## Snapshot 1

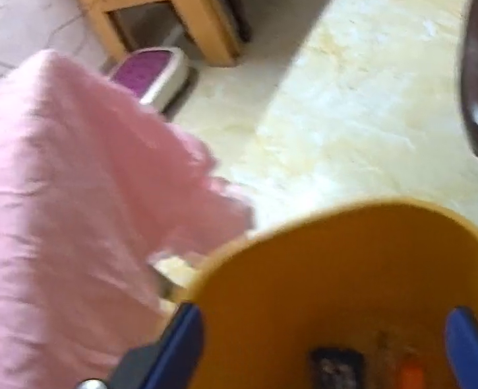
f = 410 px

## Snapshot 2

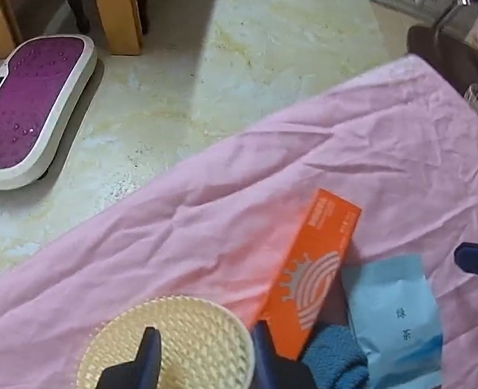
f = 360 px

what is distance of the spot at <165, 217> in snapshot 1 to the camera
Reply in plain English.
I'd estimate 453 mm.
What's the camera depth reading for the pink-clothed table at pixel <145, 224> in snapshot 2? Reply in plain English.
168 mm, roughly.
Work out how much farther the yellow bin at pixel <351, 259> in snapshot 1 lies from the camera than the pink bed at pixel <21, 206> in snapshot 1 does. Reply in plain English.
Just about 64 mm.
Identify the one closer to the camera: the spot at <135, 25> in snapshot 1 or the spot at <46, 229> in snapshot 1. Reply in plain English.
I'd say the spot at <46, 229> in snapshot 1.
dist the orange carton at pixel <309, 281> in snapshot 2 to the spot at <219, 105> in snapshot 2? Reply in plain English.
They're about 1115 mm apart.
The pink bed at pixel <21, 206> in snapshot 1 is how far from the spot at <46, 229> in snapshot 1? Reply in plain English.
Approximately 20 mm.
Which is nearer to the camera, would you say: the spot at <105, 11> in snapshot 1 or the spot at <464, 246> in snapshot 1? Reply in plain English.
I'd say the spot at <464, 246> in snapshot 1.
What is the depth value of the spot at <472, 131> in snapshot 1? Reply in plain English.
Close to 504 mm.
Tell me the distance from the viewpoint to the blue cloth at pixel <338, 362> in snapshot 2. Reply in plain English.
122 mm.
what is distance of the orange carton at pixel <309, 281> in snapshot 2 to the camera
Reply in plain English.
143 mm from the camera.
